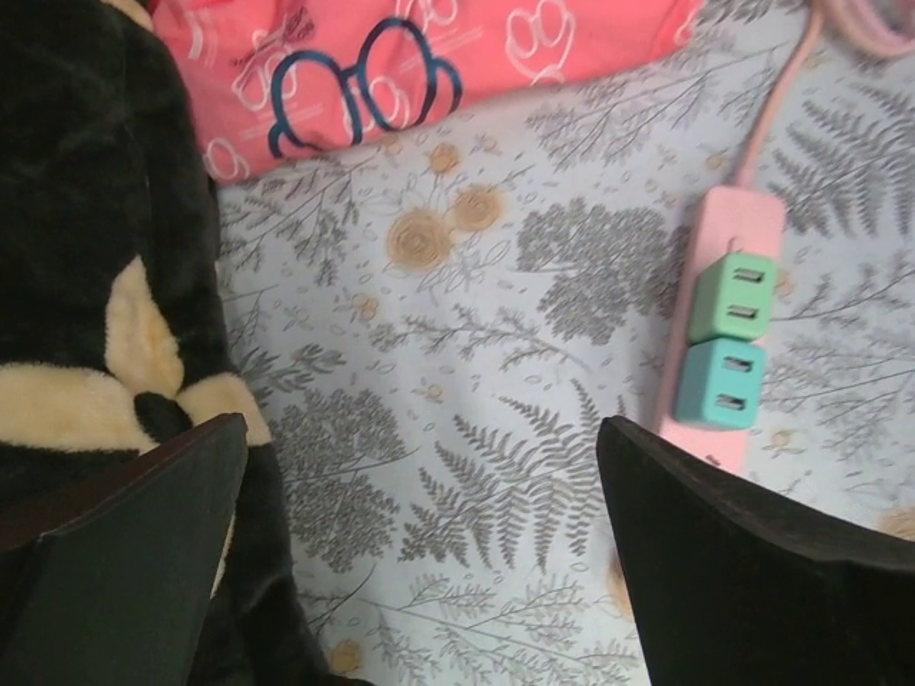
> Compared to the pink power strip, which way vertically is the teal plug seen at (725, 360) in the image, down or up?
down
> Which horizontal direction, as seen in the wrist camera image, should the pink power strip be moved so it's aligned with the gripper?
left
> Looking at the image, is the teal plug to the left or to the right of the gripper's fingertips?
right
